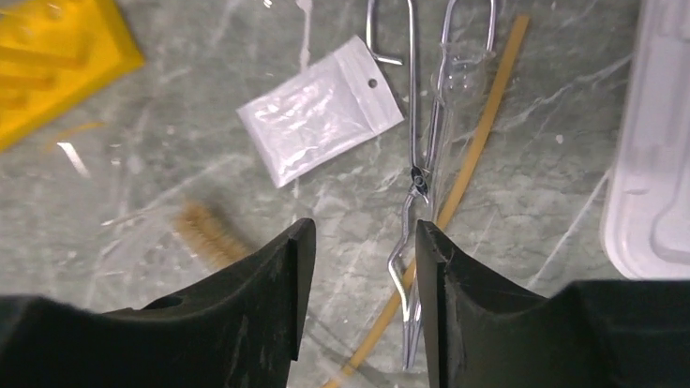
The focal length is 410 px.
Put a dot at the midpoint of the white packet located at (330, 110) and the lid: is the lid to the dot's right or left?

right

If the left and right halves of the photo were swapped, would the lid end up in the right half?

no

Which direction, as seen by the camera, would carry the tan rubber tube toward the white packet located at (330, 110) rather than away from it: right or left?

left

